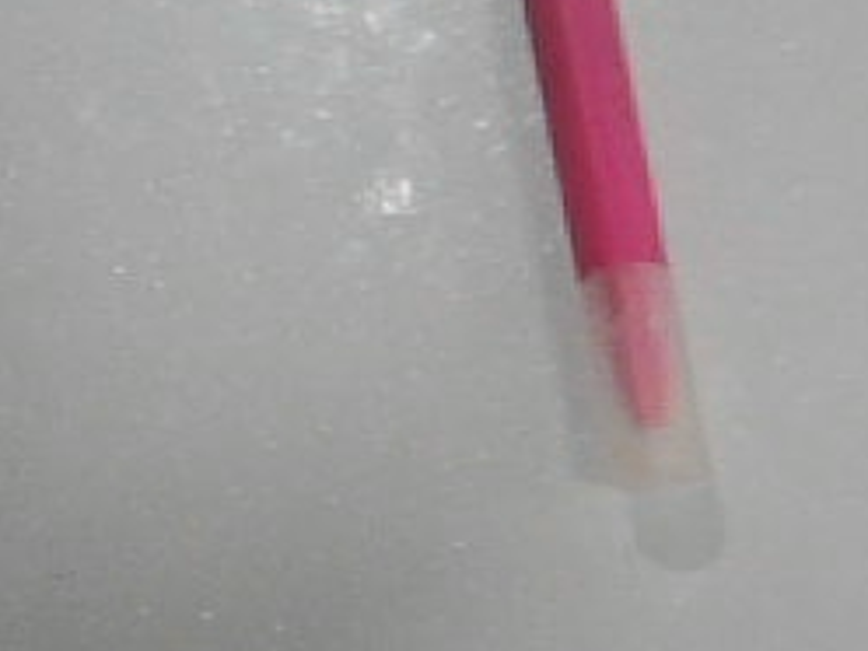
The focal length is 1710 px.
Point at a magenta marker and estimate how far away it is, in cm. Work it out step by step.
Position in the image: (593, 127)
Edge pixels: (549, 116), (634, 99)
Apparent size = sqrt((634 - 549)**2 + (116 - 99)**2) = 87 px
Physical size ~ 1.4 cm
Depth = focal length * physical size / apparent size = 1710 * 1.4 / 87 = 27.5 cm
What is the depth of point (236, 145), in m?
0.294
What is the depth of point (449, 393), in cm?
28.7
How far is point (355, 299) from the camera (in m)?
0.289
